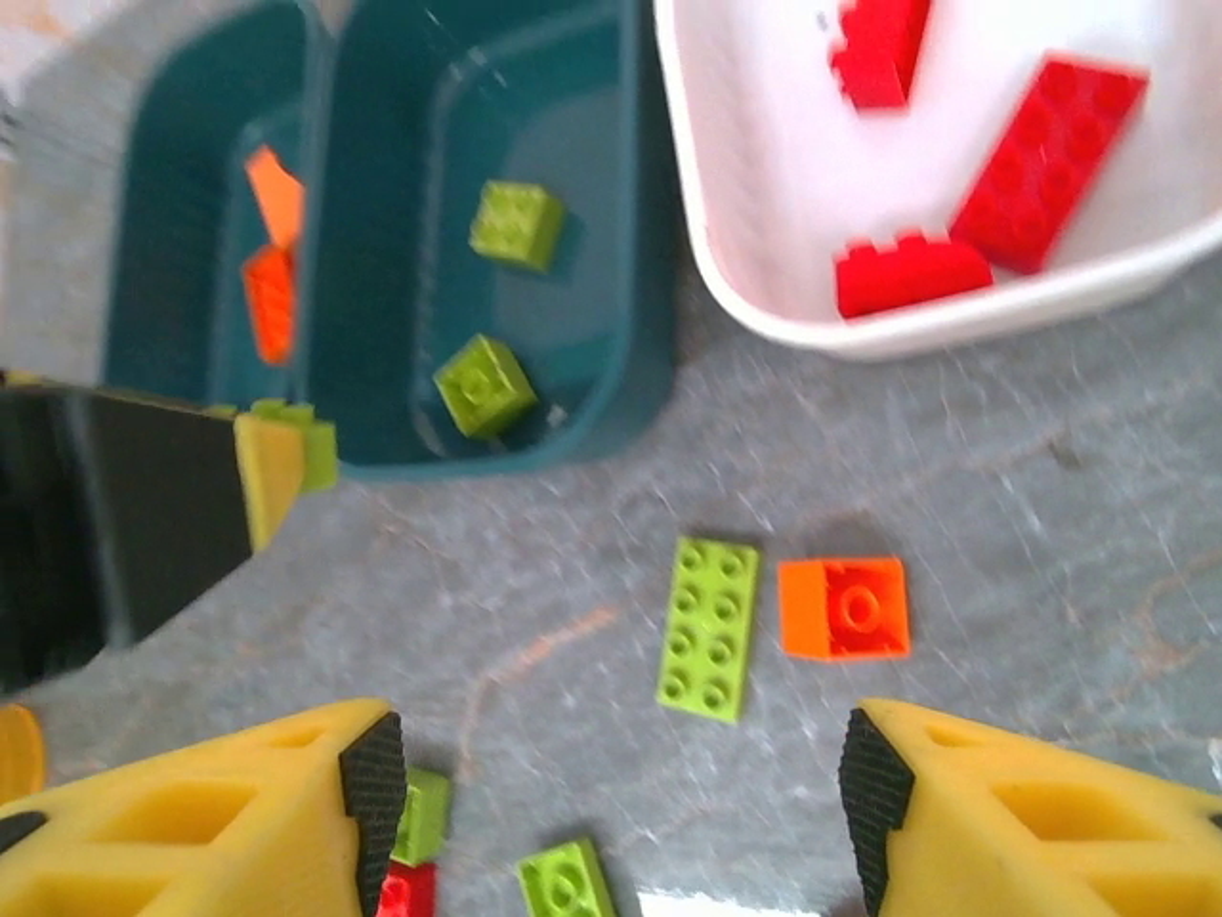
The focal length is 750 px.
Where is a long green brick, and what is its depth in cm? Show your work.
Location: (709, 625)
Opposite edges: (697, 715), (721, 539)
Span in pixels = √((721 − 697)² + (715 − 539)²) = 178 px
True span ≈ 6.5 cm
Distance = focal length × true span ÷ span in pixels = 750 × 6.5 ÷ 178 = 27.4 cm
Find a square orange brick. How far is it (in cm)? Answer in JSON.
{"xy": [844, 608], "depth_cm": 24.3}
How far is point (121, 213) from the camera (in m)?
0.42
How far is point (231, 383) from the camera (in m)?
0.45
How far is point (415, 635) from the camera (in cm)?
35.7
